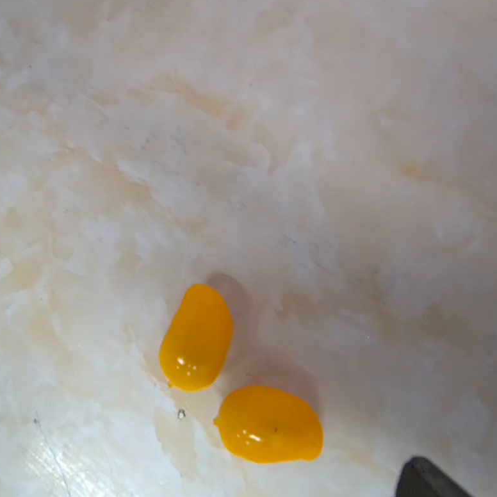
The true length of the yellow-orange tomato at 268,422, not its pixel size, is 4 centimeters.
